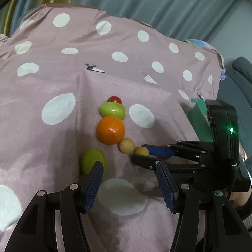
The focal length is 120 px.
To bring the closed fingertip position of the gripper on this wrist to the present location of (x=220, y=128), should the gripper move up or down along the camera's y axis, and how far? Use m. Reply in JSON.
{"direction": "up", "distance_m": 0.041}

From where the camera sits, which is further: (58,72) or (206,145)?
(58,72)

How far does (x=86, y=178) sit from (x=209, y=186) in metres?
0.12

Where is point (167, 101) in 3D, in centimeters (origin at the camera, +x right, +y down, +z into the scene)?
(12.5, -7.6, 34.2)

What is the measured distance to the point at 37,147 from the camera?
0.439 feet

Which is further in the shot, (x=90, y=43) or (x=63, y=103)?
(x=90, y=43)

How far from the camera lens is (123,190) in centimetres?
15.5

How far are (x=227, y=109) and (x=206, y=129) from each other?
7.99 inches

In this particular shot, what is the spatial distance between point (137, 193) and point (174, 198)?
0.10m

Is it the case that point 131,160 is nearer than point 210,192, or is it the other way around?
point 210,192

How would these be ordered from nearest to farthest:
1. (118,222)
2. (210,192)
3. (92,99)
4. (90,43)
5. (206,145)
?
(210,192), (118,222), (206,145), (92,99), (90,43)

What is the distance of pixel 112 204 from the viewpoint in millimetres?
118

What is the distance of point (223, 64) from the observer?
0.53 metres

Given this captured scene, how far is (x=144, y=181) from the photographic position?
0.18m

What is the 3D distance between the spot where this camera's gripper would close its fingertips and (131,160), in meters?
0.06

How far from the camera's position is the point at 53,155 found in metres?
0.13

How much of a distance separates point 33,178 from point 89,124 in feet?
0.42

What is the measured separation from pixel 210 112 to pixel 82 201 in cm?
12.8

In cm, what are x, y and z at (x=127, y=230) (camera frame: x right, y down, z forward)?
(0.0, 12.5, 10.3)

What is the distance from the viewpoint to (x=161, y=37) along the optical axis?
506 millimetres

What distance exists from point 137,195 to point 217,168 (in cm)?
11.1

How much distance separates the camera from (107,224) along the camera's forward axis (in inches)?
3.90

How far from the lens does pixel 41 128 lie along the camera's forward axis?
15.6 centimetres

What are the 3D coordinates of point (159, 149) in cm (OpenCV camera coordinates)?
(5.6, 4.0, 19.5)

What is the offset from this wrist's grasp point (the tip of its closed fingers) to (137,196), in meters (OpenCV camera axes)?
(0.010, 0.053, 0.013)

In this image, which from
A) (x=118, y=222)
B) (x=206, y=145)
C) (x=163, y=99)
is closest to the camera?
(x=118, y=222)

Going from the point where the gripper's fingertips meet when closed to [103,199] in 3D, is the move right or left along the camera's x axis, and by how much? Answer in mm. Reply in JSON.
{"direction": "left", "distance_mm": 33}
